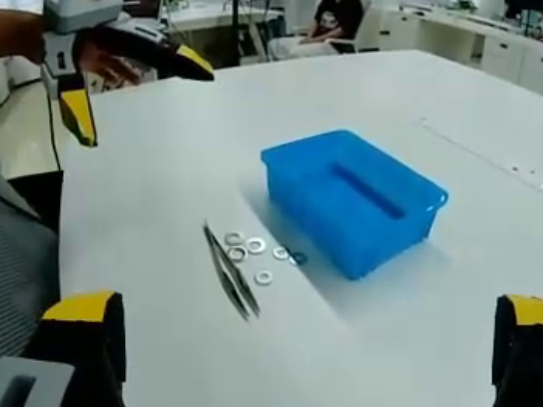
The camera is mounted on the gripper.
Query: closest to cam between the surface at (458, 161) and the surface at (313, 308)?
Result: The surface at (313, 308) is in front.
Query: closest to cam between the surface at (491, 198) and the surface at (251, 19)?
Result: The surface at (491, 198) is in front.
Query: closest to cam between the surface at (237, 336) and the container at (356, 189)?
Result: The surface at (237, 336) is in front.
Query: closest to cam between the surface at (81, 256) and the surface at (194, 167)?
Result: The surface at (81, 256) is in front.
Query: Estimate the distance that separates the surface at (81, 256) and the container at (356, 189).
Result: Around 31.4 cm.
